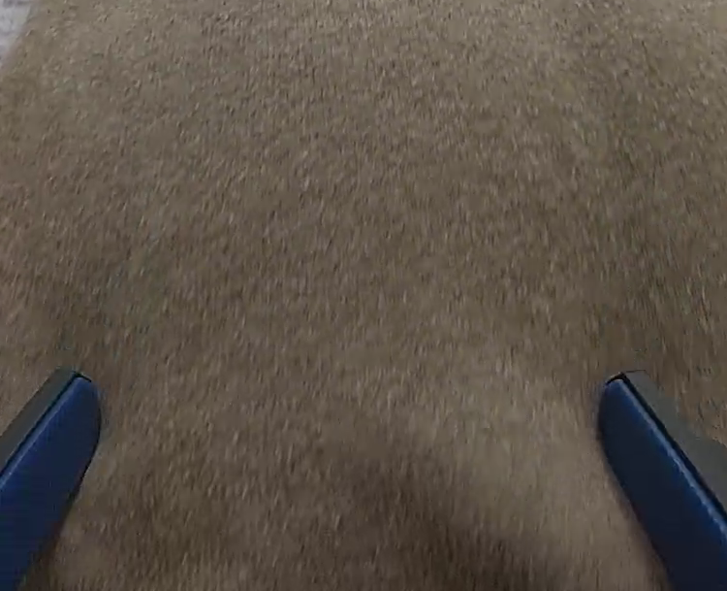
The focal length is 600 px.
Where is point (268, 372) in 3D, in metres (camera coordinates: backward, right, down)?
(-0.103, -0.016, 0.014)

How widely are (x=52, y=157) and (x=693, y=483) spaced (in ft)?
0.47

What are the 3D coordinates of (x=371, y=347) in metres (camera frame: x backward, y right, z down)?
(-0.104, 0.001, 0.009)

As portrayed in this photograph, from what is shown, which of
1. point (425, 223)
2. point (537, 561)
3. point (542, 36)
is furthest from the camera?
point (542, 36)

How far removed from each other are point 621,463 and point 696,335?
28 millimetres

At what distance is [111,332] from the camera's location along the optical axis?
0.11 meters

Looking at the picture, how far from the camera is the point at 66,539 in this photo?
9.0 centimetres

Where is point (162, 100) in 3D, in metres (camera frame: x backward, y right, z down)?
(-0.132, -0.048, -0.046)

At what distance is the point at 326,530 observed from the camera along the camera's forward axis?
9.2 cm

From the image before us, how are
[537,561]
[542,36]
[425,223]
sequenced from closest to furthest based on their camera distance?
1. [537,561]
2. [425,223]
3. [542,36]

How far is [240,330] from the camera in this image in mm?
107

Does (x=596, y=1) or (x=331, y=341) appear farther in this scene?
(x=596, y=1)

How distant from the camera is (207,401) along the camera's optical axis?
10.1 cm

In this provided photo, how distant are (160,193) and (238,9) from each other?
0.06m

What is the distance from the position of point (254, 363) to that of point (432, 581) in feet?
0.16

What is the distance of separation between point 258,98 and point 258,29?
0.03 m

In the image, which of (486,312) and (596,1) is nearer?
(486,312)

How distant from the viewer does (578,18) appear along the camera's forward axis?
0.14 metres

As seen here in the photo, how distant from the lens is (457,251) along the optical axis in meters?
0.11

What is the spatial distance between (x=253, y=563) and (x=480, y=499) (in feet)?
0.12

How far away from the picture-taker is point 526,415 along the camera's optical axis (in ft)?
0.32

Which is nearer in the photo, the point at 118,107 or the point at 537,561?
the point at 537,561

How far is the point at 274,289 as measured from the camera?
110 mm
